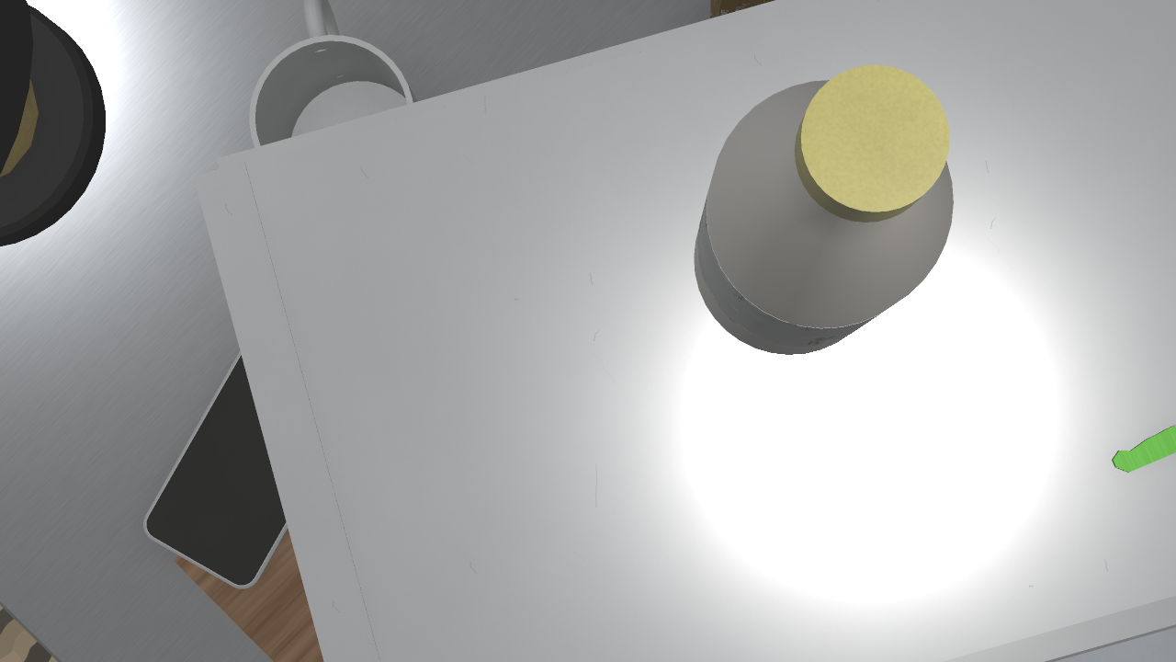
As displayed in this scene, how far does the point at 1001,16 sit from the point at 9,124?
544mm

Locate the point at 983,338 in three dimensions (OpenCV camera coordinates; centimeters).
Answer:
(12.3, 0.2, 64.7)

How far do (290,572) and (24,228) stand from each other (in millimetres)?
232

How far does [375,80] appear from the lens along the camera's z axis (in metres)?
1.123

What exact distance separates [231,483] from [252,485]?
11mm

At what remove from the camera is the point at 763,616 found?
0.642 m

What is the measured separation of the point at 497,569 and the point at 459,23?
55.0cm

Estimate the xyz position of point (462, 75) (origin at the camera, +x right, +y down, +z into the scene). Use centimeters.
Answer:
(-6.9, -13.9, 113.5)

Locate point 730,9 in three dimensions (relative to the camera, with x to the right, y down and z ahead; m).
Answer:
(0.069, -0.155, 1.004)

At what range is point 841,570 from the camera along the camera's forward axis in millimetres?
643

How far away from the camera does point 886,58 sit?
0.654m

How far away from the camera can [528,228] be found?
652 millimetres

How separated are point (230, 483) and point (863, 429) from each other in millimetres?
546

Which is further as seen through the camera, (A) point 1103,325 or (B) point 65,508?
(B) point 65,508

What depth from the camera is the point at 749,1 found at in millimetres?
986

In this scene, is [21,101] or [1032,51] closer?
[1032,51]

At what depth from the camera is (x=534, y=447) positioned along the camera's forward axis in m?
0.647

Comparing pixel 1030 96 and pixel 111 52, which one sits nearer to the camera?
pixel 1030 96

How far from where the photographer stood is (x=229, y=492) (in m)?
1.113

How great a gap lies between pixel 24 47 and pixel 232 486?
25.9cm

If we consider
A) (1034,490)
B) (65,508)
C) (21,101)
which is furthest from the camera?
(65,508)

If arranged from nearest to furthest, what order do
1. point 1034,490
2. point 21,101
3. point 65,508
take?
point 1034,490
point 21,101
point 65,508

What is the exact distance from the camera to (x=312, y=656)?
111.4 cm
